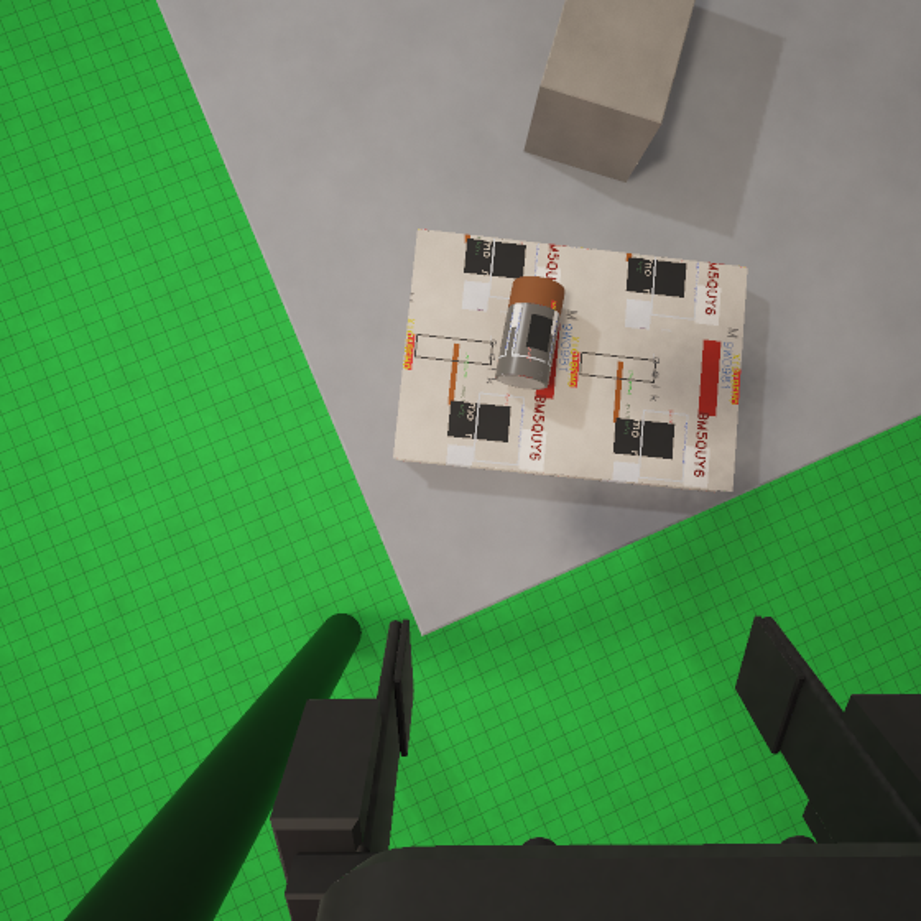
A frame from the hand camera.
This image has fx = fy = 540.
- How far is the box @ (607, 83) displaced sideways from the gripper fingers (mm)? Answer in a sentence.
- Measured left/right from the fingertips, the box @ (607, 83) sits 59 mm to the right.
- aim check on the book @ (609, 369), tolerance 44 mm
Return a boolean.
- False
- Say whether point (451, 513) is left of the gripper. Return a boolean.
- True
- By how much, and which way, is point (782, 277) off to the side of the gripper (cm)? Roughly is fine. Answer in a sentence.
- The lateral shift required before the jaws line up with point (782, 277) is 20 cm to the right.
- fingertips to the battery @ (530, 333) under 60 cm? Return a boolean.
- True
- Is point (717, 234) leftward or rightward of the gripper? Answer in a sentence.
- To line up with point (717, 234), the gripper must shift right.
